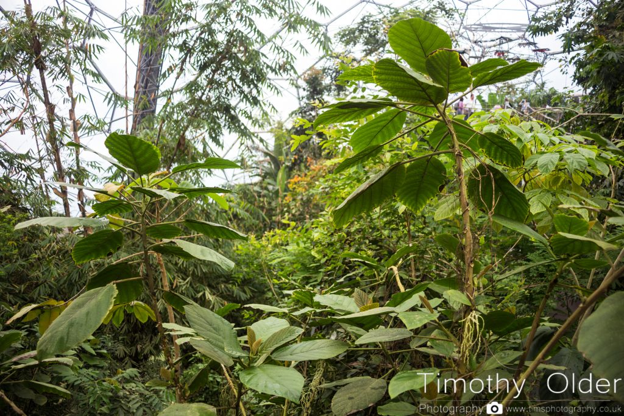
[INFO] camera range to the hanging aerial root at (470, 335): 1.78 m
[INFO] the large green leaf at (61, 222) camera distance: 2.18 m
[INFO] the surface at (420, 176) depth (from camera): 2.62 m
[INFO] nearer to lens (the surface at (106, 242) / the surface at (501, 318)): the surface at (501, 318)
